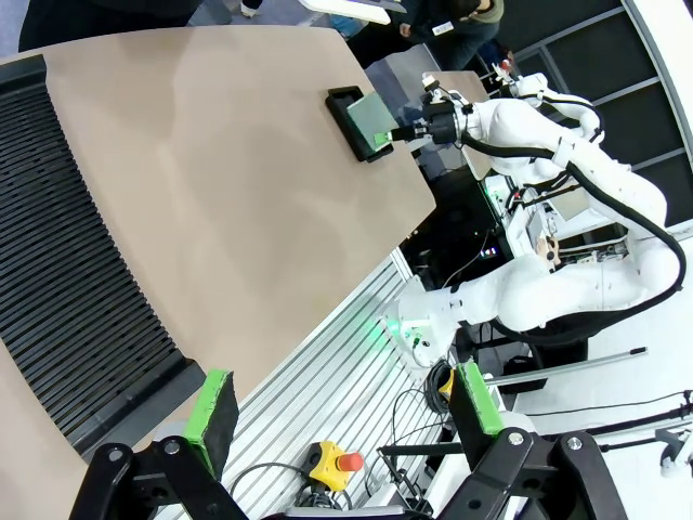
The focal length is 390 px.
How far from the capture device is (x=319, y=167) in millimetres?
759

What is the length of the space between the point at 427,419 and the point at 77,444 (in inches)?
36.45

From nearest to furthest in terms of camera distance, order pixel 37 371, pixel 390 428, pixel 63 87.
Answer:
pixel 37 371, pixel 63 87, pixel 390 428

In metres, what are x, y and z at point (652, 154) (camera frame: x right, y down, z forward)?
(3.680, -1.341, 3.552)

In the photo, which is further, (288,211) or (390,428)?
(390,428)

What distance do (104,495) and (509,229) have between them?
214.4 cm

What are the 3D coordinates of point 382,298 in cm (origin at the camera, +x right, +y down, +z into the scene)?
(9.7, 8.5, 103.1)

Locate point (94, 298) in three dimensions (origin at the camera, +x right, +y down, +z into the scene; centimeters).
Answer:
(-27.9, 3.6, 37.4)

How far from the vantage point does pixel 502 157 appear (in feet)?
2.37

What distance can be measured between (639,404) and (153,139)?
3614 mm

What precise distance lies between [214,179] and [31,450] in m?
0.45

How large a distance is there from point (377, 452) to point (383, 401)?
12.9 cm

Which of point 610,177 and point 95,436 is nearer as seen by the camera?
point 95,436

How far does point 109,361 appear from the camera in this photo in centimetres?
36.7

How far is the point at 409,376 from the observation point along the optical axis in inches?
40.62

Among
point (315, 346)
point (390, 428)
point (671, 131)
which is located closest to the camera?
point (315, 346)

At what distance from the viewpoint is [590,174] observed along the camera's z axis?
2.120 feet

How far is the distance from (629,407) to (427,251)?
2.27 m

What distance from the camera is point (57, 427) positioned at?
30.1 centimetres

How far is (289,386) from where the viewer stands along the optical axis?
0.74m

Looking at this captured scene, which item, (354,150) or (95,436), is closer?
(95,436)

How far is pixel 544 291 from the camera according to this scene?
78.1cm

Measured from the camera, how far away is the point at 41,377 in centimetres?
30.5
